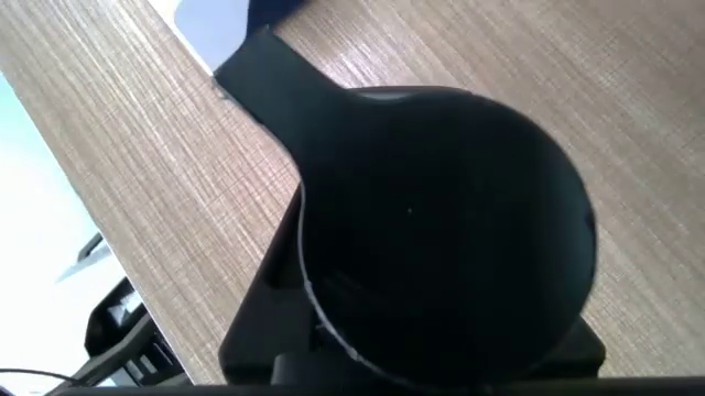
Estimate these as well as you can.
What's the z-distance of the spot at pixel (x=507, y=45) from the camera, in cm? 19.4 cm
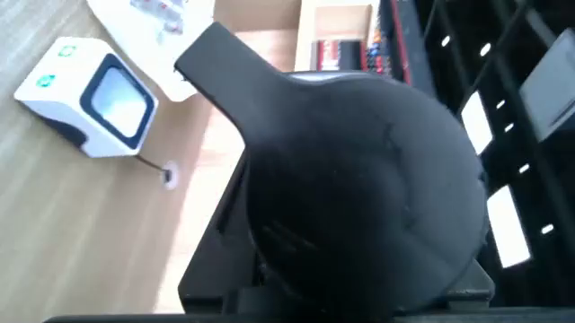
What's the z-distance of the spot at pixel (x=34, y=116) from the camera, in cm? 30.7 cm
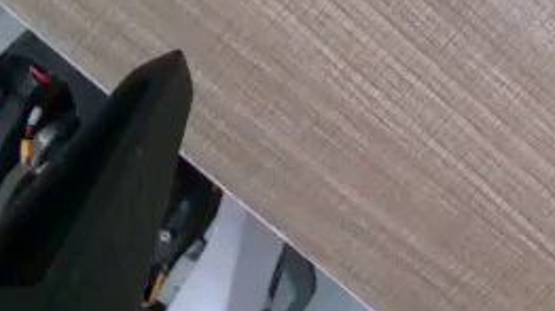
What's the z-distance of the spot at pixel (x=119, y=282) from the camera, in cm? 9.6 cm
